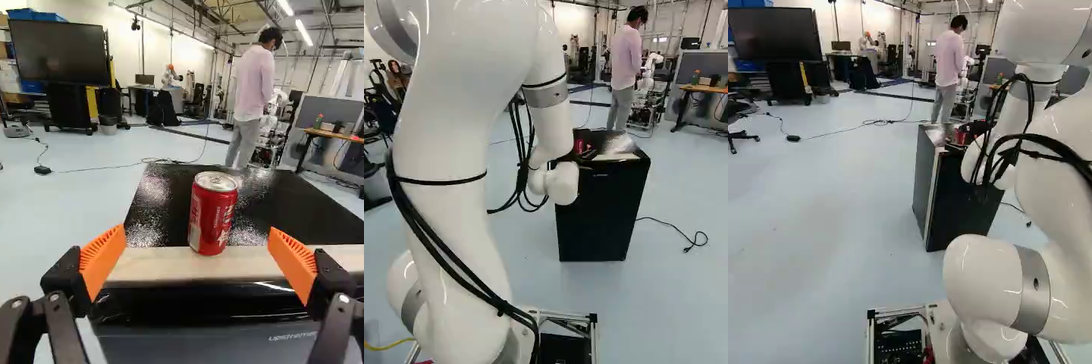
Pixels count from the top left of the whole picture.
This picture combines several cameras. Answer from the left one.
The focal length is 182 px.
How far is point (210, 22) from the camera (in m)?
6.777
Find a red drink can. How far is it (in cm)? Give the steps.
Pixel: (212, 215)
Edge pixels: (190, 211), (233, 215)
Apparent size = sqrt((233 - 190)**2 + (215 - 211)**2) = 43 px
Physical size ~ 5.7 cm
Distance = focal length * physical size / apparent size = 182 * 5.7 / 43 = 24.1 cm
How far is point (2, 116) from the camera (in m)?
3.165
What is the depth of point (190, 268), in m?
0.236
